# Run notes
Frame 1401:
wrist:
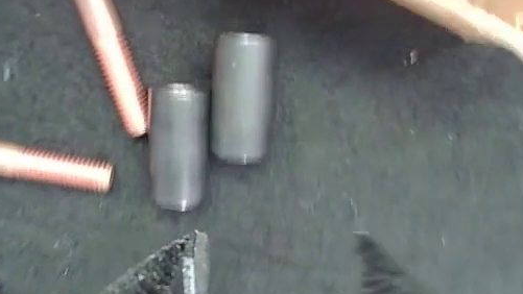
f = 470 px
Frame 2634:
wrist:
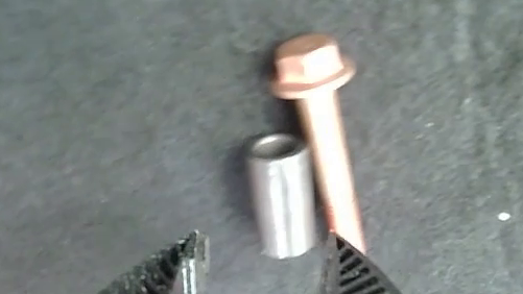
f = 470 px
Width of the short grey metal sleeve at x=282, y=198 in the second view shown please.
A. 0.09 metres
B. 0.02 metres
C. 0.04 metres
B
